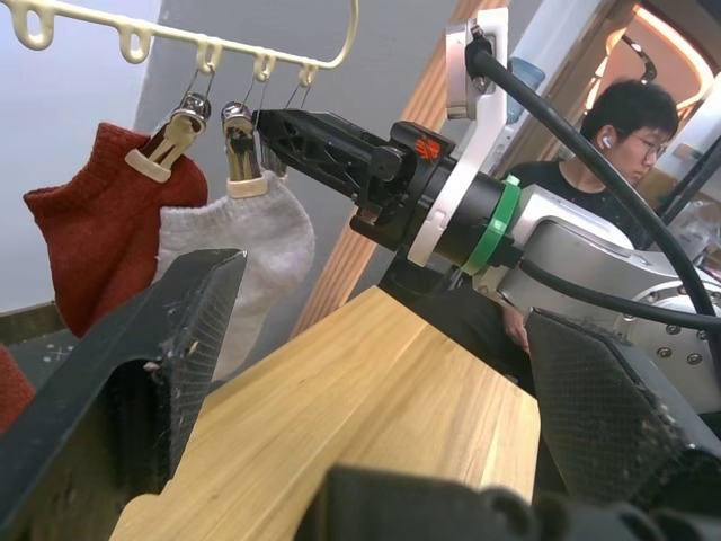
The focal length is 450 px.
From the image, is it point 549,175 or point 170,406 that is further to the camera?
point 549,175

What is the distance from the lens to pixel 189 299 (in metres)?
0.07

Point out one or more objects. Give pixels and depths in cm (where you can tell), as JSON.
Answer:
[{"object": "seated person", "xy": [613, 145], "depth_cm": 93.5}, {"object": "light grey sock", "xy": [261, 242]}]

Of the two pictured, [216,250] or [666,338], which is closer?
[216,250]

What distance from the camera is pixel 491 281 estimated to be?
0.683 ft

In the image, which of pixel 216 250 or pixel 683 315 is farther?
pixel 683 315

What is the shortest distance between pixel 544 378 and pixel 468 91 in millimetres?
122

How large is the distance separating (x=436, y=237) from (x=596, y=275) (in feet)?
0.23

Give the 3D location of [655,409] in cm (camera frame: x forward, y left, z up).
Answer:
(6.4, -4.4, -2.0)

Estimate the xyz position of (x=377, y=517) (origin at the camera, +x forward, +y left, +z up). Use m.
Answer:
(0.039, -0.002, -0.022)

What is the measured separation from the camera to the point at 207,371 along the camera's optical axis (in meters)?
0.08

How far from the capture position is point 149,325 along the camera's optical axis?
0.211 feet

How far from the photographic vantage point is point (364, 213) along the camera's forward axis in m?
0.20

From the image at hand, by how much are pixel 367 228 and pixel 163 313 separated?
13.9 centimetres

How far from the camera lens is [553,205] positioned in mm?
197

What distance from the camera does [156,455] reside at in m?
0.06

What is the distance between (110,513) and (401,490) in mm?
45

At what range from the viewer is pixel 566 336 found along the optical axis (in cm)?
8.8
